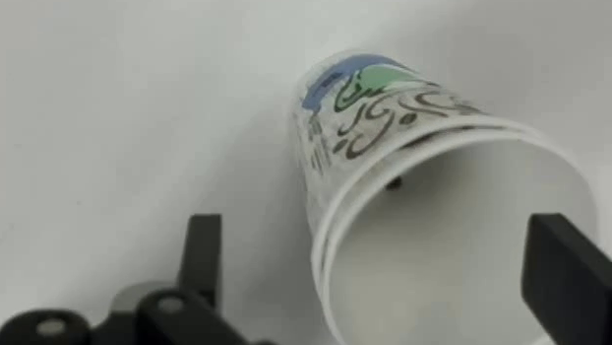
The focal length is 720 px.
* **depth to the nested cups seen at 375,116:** 24.3cm.
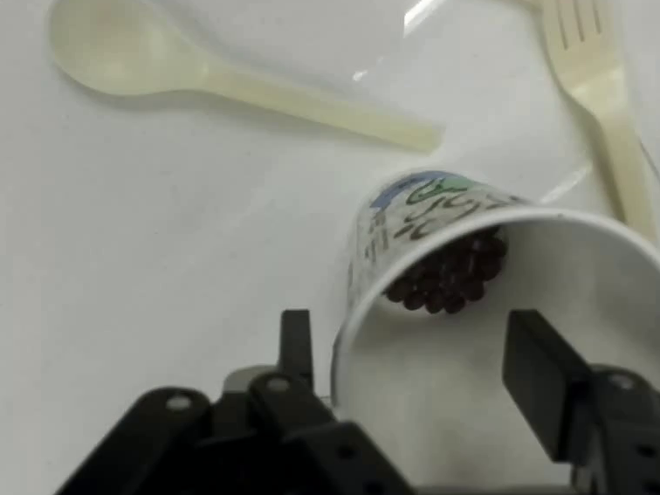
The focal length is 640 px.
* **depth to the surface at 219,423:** 11.7cm.
